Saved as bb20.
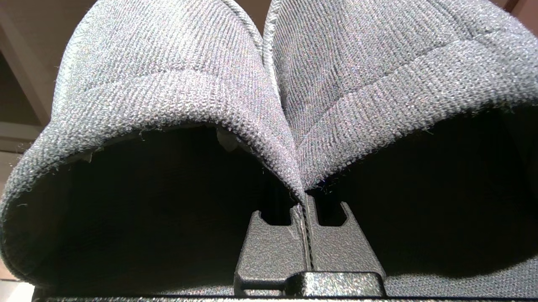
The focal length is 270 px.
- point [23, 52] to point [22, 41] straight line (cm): 2.9
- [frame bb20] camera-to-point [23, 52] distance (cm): 72.1
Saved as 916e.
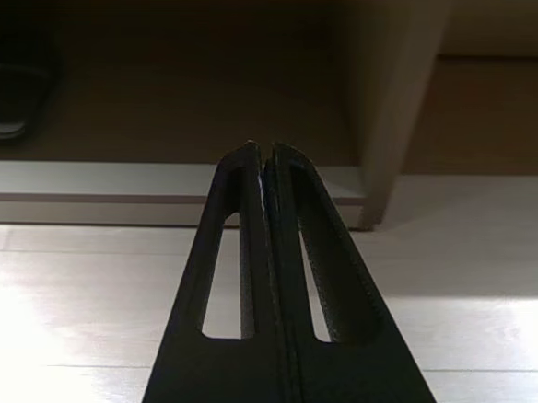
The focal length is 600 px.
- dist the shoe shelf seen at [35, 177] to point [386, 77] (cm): 55.0
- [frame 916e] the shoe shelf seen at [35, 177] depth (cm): 91.8
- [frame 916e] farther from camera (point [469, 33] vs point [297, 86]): point [469, 33]
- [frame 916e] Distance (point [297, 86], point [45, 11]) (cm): 55.9
